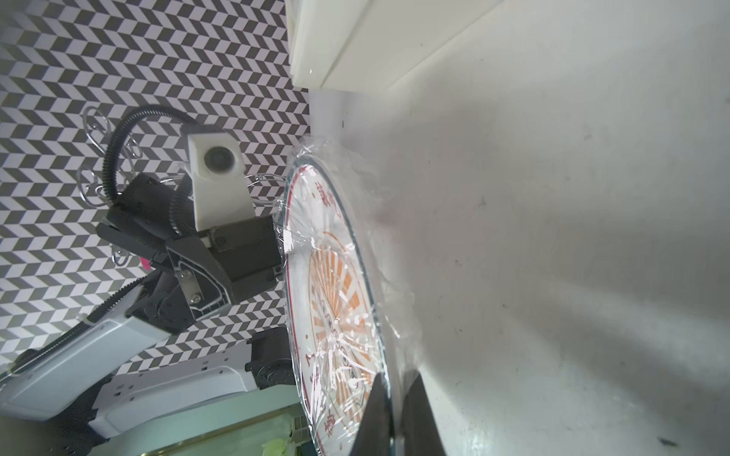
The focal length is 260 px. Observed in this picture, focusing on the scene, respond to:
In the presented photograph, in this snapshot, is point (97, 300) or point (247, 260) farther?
point (97, 300)

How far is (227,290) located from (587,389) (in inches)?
9.38

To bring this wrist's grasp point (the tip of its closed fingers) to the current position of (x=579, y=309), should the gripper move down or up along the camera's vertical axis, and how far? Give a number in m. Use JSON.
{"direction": "up", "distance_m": 0.026}

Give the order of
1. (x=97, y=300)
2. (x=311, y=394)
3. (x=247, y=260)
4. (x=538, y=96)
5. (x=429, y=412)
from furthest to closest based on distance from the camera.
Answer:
1. (x=97, y=300)
2. (x=247, y=260)
3. (x=311, y=394)
4. (x=538, y=96)
5. (x=429, y=412)

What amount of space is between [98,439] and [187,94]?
22.81 inches

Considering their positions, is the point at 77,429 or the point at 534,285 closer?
the point at 534,285

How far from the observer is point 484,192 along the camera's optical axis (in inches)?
4.61

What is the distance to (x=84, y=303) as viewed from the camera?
54.9 centimetres

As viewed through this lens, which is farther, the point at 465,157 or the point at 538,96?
the point at 465,157

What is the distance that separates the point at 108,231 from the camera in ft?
0.815

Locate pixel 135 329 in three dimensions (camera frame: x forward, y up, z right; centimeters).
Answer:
(28.2, -10.0, -26.0)

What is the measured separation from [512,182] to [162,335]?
1.234 feet

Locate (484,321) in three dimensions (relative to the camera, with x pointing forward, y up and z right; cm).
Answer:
(12.7, -4.2, 5.7)

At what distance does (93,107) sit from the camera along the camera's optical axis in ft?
1.612

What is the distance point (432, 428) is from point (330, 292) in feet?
0.365

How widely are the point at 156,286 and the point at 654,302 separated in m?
0.386

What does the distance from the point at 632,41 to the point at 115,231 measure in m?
0.368

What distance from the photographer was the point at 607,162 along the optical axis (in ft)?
0.250

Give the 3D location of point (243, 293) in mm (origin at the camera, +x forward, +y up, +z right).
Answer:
(248, -56, -123)

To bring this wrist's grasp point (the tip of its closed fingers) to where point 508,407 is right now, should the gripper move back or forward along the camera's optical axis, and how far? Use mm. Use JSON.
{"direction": "forward", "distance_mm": 25}

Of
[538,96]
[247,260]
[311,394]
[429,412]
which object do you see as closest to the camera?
[429,412]

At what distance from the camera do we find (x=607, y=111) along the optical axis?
75 mm

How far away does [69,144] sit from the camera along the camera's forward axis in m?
0.489

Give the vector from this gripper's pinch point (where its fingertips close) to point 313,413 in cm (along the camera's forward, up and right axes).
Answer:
(8.4, -6.7, -4.4)

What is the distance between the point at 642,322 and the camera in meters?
0.074

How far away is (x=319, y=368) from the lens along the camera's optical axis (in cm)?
18.1

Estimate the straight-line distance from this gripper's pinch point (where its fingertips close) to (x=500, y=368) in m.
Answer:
0.064
